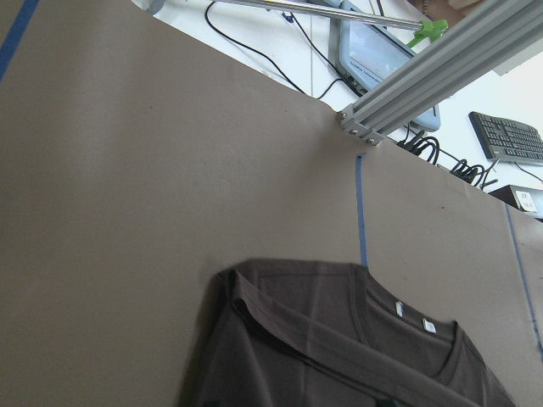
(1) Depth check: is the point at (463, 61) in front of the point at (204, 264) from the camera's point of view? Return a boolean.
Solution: false
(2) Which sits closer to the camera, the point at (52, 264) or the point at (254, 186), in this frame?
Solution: the point at (52, 264)
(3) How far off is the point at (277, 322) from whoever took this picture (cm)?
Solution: 36.9 cm
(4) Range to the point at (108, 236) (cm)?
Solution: 31.1 cm
